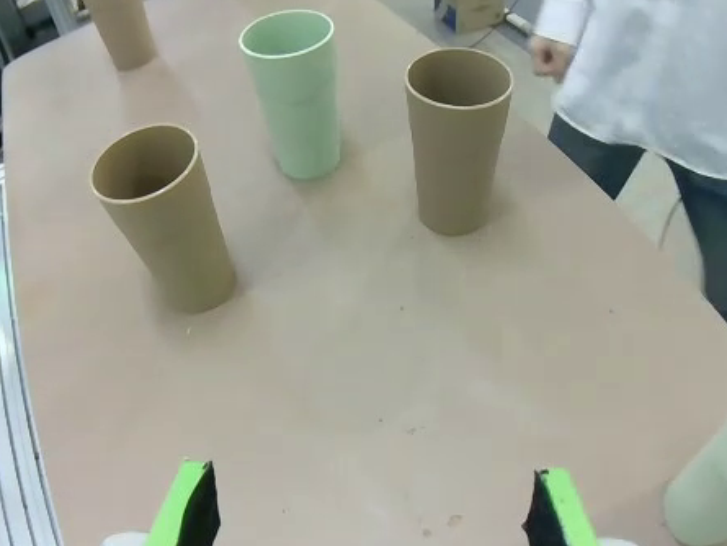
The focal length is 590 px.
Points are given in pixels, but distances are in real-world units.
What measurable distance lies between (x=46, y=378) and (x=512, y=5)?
2.70 meters

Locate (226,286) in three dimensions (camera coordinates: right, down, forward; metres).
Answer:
(-0.123, 0.012, 0.516)

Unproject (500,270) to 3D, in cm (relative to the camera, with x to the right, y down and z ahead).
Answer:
(12.6, -0.3, 52.7)

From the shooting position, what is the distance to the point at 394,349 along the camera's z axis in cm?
48.5

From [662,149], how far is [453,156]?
431mm

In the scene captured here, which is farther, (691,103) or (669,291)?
(691,103)

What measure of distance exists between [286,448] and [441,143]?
0.27 meters

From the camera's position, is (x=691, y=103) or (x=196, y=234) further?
(x=691, y=103)

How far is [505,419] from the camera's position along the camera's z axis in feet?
1.44

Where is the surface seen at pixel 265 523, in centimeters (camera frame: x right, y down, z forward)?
(-7.2, 18.5, 40.2)

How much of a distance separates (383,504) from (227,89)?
561 mm

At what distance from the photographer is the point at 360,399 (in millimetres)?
459

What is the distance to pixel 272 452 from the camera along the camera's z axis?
17.20 inches

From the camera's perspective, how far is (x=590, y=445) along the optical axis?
42.0 centimetres

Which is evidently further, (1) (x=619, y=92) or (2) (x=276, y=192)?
(1) (x=619, y=92)

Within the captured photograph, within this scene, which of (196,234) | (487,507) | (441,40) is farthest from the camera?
(441,40)

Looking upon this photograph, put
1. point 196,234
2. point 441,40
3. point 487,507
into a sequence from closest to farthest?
point 487,507 < point 196,234 < point 441,40

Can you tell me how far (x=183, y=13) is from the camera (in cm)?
88.7

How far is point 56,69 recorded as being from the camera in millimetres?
829

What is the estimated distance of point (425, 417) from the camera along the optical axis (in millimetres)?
445

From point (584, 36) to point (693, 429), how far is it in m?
0.53

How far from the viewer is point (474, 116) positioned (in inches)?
16.77

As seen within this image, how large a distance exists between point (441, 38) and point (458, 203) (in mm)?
2153
